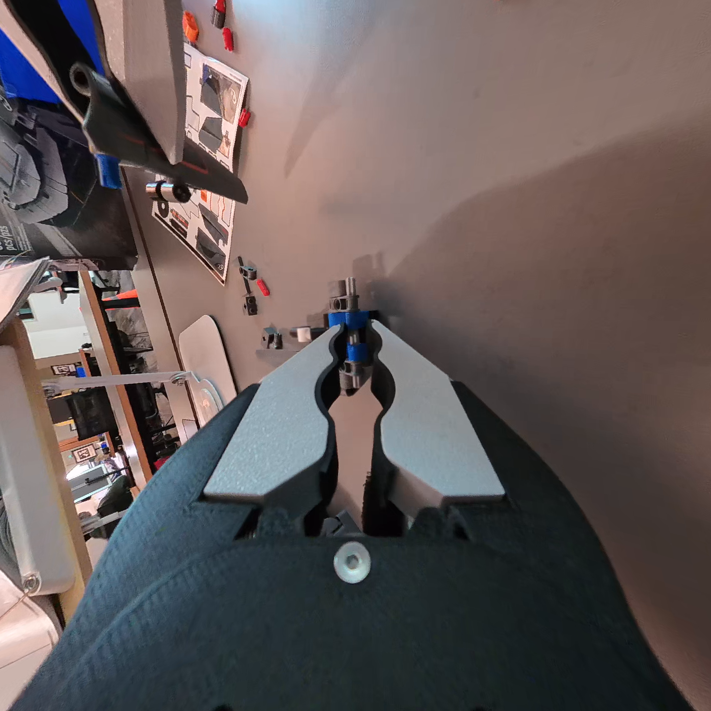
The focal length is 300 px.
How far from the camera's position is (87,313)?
5.073 ft

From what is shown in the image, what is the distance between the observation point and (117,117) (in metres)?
0.088

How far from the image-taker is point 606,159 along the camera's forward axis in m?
0.088

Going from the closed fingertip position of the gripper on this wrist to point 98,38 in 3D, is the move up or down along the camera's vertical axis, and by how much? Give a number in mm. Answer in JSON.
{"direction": "up", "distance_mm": 70}

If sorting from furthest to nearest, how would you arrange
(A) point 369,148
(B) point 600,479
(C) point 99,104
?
1. (A) point 369,148
2. (B) point 600,479
3. (C) point 99,104

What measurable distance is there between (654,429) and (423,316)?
0.293ft

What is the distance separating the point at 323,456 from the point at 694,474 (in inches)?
4.38

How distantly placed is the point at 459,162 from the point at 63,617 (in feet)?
1.315

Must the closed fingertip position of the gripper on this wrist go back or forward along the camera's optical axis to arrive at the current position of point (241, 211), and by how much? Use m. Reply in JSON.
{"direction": "forward", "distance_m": 0.088}

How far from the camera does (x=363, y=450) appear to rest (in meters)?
0.199

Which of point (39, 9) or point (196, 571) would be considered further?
point (39, 9)

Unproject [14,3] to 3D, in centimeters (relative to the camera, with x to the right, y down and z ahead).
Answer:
(-8.8, -9.1, 7.7)

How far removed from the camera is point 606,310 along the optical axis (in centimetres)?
9.5

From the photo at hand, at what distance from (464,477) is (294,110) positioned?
0.688 feet

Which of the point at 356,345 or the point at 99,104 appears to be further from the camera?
the point at 356,345

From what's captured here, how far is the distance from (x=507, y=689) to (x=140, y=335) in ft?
17.037

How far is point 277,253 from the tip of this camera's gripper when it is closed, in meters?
0.105

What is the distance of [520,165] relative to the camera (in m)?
0.103

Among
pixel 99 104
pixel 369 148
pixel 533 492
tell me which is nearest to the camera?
pixel 533 492

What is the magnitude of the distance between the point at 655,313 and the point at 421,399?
73mm

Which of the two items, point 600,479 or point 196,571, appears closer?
point 196,571

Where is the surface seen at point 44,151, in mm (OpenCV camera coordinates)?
(-452, -297, 434)

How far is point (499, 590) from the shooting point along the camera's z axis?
4.6 cm

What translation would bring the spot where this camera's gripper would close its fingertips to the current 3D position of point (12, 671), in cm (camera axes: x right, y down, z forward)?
(-25.2, 24.7, 6.7)

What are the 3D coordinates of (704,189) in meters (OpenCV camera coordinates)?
(0.090, -0.043, 0.076)

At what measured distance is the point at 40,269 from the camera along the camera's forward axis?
266 millimetres

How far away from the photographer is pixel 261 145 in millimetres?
202
